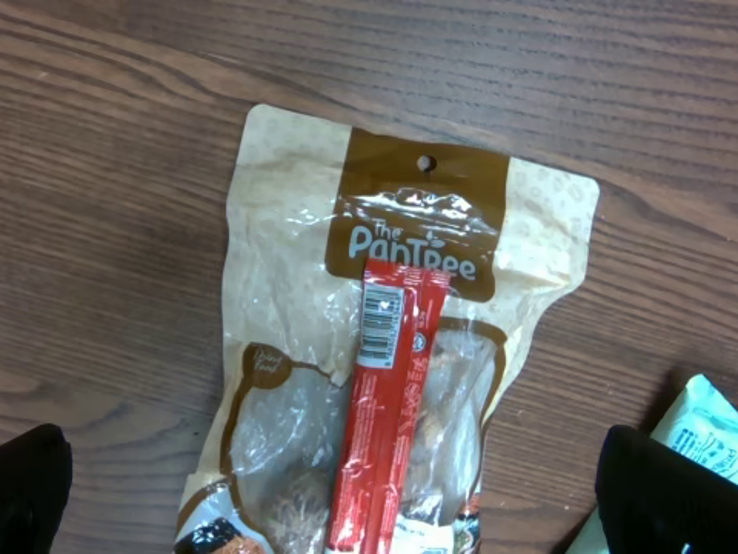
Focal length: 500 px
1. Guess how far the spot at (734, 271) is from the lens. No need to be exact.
24 cm
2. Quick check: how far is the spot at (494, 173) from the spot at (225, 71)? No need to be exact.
12 cm
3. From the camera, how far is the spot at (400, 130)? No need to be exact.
22 cm
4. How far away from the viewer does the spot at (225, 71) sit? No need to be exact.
21 cm
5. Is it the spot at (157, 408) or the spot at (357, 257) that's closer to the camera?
the spot at (357, 257)
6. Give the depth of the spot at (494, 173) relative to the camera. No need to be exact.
22 cm
